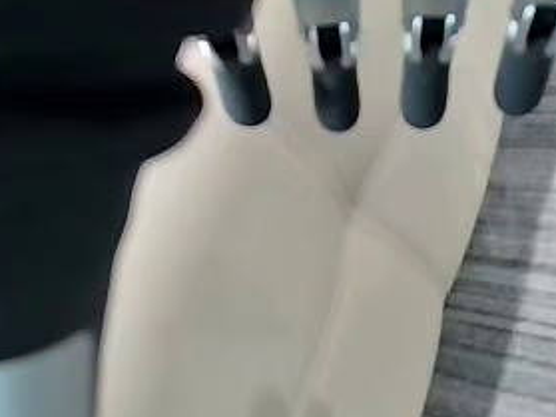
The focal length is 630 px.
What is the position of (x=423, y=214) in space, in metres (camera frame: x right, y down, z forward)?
(0.096, 0.004, 0.403)

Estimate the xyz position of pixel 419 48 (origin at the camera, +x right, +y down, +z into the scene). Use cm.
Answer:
(3.6, -4.1, 15.7)

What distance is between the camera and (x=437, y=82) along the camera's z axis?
166mm

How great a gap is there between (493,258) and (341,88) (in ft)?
1.29

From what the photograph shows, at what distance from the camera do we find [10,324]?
0.219ft

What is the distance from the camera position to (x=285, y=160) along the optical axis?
317 mm

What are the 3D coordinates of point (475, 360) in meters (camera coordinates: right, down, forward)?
(0.159, 0.122, 0.489)

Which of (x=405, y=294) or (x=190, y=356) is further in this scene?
(x=405, y=294)

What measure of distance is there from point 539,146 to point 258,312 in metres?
0.35

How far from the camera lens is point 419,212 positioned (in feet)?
1.32

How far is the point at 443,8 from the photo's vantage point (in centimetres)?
14.3

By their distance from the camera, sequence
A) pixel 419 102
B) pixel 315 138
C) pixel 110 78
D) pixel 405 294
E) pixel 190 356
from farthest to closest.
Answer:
pixel 405 294, pixel 315 138, pixel 190 356, pixel 419 102, pixel 110 78

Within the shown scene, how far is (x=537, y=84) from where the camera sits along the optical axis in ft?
0.49

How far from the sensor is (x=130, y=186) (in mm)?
70

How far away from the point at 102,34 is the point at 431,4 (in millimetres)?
103

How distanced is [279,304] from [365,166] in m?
0.10

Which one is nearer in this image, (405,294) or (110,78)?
(110,78)

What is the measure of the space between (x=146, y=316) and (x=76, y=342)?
20.2cm

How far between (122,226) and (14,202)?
0.043 ft

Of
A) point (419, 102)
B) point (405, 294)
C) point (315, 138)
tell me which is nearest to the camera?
point (419, 102)

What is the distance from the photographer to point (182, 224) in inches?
11.03

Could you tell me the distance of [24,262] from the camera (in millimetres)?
65

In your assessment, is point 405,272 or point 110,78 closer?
point 110,78
